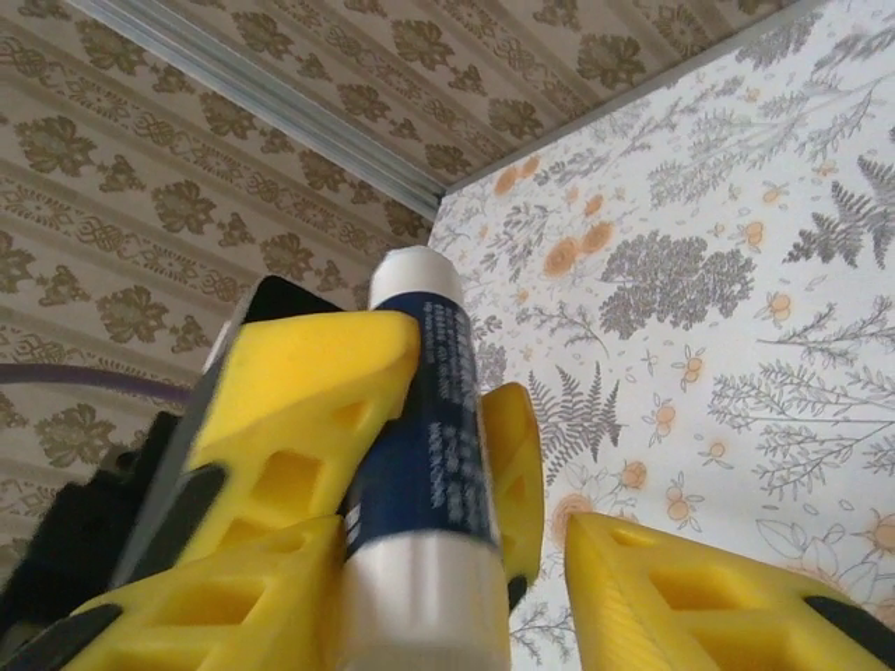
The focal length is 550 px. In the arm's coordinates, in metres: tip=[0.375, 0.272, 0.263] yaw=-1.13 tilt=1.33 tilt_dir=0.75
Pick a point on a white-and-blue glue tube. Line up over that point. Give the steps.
White-and-blue glue tube: pixel (427, 607)
Going straight down, the gripper lands at: (458, 543)
Offset right in the picture ≈ 0.012 m (as if seen from straight overhead; perspective puts the point's pixel left of the landing spot)
Offset up in the picture ≈ -0.016 m
Picture right, in the arm's axes = (cos(yaw), sin(yaw)) = (cos(-1.13), sin(-1.13)) = (0.427, -0.904)
Picture up, in the arm's axes = (-sin(yaw), cos(yaw)) = (0.904, 0.427)
Move = offset right × picture right + offset up × picture up = 0.012 × (0.427, -0.904) + (-0.016) × (0.904, 0.427) = (-0.009, -0.018) m
New position = tip + move = (0.375, 0.272) + (-0.009, -0.018) = (0.366, 0.254) m
Length of the move = √((-0.009)² + (-0.018)²) = 0.02012 m
Lined up already (within 0.02 m)? 0.02012 ≥ 0.02, so no
